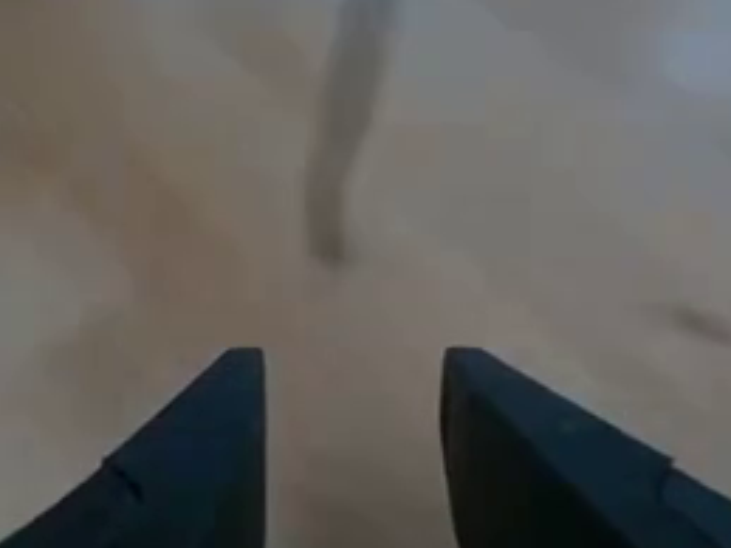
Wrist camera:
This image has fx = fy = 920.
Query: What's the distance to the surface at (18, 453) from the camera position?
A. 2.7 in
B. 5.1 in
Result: B.
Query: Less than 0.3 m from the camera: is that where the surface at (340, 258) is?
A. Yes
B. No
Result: A.
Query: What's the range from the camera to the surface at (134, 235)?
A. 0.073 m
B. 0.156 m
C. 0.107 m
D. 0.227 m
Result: B.
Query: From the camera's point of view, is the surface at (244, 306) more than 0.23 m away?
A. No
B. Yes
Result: A.
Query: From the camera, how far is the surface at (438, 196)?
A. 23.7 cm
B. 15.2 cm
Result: B.
